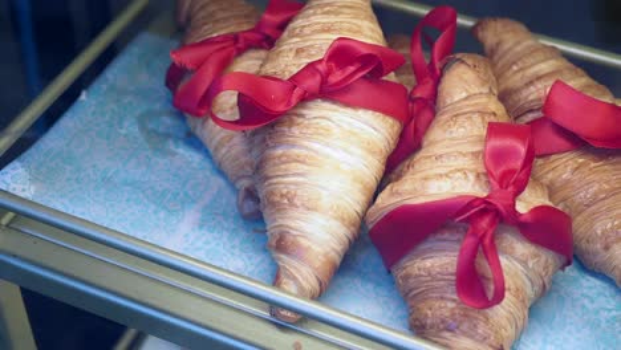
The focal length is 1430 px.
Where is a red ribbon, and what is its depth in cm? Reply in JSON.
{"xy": [319, 80], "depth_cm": 67.9}
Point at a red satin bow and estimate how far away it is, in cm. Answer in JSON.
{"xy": [479, 216], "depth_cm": 65.3}
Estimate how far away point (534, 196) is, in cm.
67.5
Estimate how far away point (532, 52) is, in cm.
74.2
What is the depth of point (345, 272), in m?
0.708
